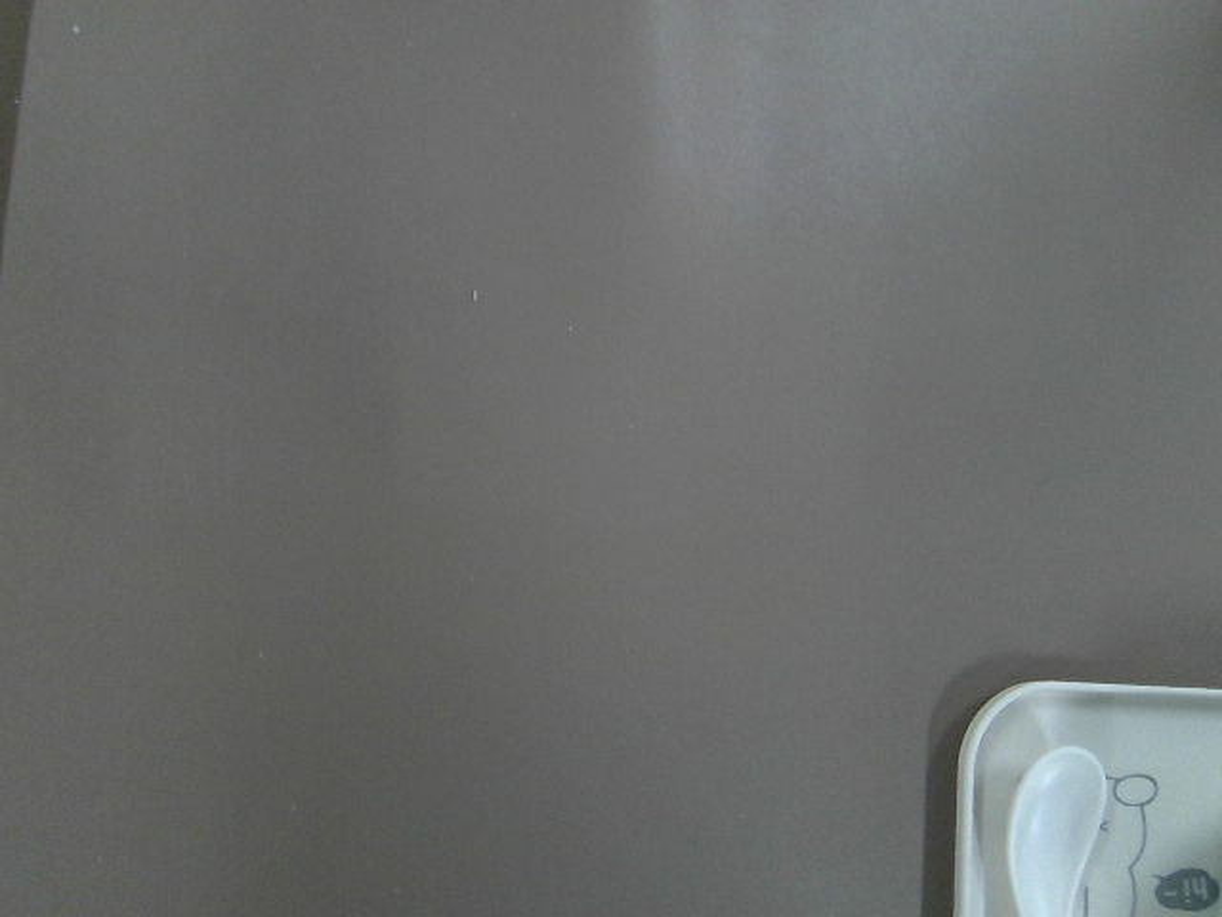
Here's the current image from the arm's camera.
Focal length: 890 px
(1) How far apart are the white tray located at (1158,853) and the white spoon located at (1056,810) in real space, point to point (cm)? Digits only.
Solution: 6.1
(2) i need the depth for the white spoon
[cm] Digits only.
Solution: 31.9
